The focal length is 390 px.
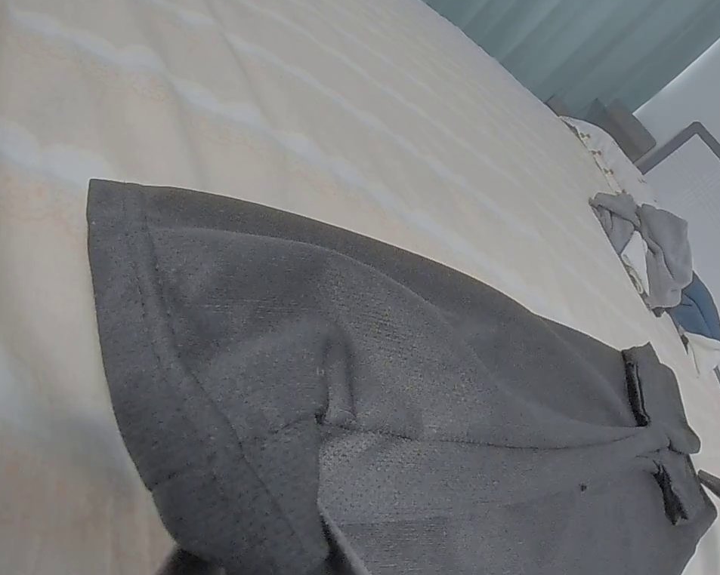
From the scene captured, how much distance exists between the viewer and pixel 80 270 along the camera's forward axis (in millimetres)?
88

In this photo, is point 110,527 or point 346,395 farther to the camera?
point 346,395

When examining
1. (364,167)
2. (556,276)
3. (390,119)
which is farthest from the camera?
(556,276)

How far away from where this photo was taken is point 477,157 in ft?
1.161

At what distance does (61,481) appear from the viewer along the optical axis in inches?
2.40

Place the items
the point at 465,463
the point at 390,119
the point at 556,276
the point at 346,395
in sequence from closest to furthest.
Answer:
the point at 346,395 → the point at 465,463 → the point at 390,119 → the point at 556,276

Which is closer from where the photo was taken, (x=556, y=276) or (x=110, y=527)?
(x=110, y=527)

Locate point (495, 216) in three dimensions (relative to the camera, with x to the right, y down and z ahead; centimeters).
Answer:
(10.5, -5.3, 30.1)

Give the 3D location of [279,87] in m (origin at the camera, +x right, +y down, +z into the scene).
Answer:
(-0.041, -0.112, 0.200)

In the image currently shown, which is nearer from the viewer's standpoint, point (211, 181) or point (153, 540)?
point (153, 540)

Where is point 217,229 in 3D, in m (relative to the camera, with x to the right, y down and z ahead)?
(-0.047, -0.020, 0.125)

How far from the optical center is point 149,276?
3.91 inches

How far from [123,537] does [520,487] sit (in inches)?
7.25

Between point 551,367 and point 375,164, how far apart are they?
15.7 centimetres

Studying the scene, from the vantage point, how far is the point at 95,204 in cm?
9.9

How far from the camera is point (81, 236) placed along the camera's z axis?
9.3 centimetres

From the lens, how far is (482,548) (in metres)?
0.151

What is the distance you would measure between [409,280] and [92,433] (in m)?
0.138

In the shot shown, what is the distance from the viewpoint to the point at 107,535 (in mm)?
62

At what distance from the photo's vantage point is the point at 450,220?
244mm

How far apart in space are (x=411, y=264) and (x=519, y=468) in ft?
0.382

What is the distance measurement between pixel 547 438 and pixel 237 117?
0.754 ft

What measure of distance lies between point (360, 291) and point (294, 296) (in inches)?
1.06
